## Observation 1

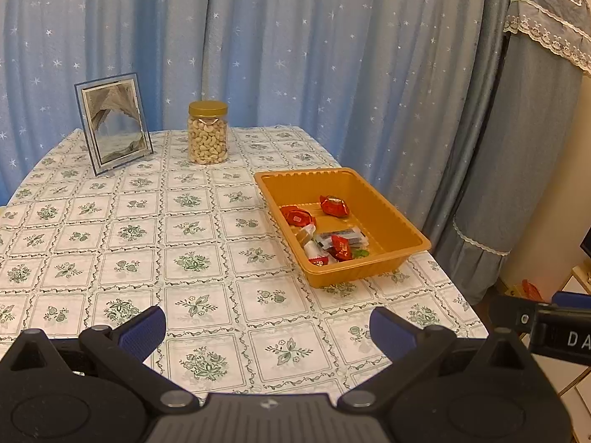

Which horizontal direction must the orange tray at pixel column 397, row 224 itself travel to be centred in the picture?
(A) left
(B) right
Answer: A
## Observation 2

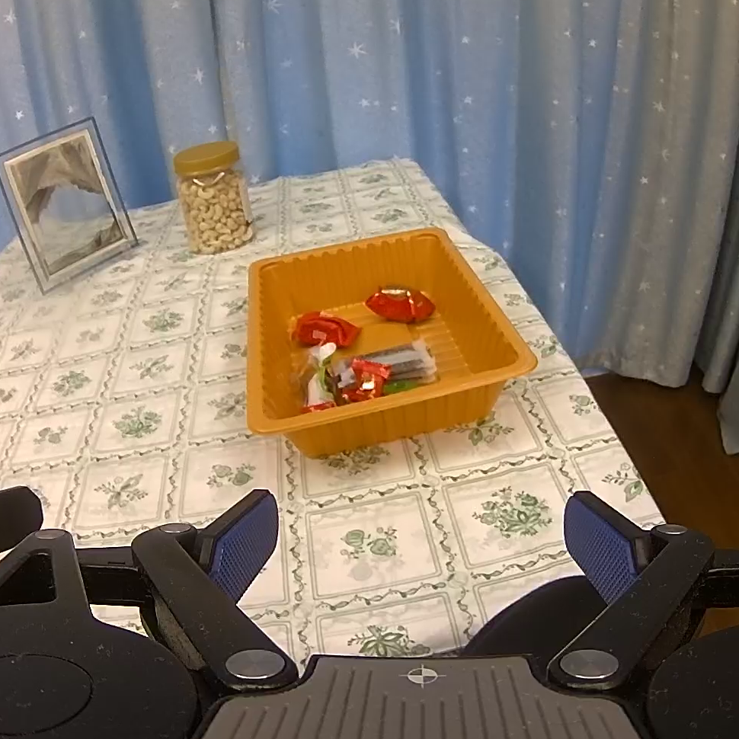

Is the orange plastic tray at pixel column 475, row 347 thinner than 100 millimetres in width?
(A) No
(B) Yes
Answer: A
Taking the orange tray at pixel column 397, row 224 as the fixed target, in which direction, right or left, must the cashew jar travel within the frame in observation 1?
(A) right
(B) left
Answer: A
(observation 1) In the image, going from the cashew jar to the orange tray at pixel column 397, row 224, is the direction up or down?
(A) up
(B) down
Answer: B
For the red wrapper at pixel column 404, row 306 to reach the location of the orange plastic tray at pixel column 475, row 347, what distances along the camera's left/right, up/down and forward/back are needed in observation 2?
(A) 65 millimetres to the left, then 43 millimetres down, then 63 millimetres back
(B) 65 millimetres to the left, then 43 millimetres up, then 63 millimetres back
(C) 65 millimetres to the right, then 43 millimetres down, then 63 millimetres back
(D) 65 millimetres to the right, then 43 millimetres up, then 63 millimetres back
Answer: C
